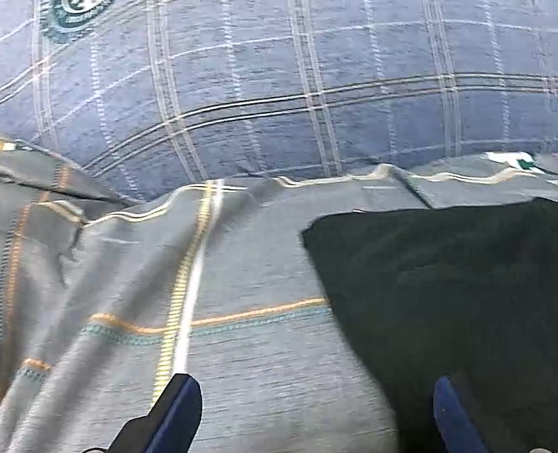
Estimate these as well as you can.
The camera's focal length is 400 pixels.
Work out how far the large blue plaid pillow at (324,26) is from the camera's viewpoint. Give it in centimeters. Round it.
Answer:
About 40 centimeters.
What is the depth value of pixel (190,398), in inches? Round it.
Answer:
About 4 inches.
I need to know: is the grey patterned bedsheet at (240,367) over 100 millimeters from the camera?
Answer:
Yes.
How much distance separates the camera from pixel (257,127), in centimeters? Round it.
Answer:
About 43 centimeters.
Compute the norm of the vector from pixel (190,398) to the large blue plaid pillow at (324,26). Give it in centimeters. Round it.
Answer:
About 41 centimeters.
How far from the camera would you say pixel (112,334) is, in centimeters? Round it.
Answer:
About 24 centimeters.
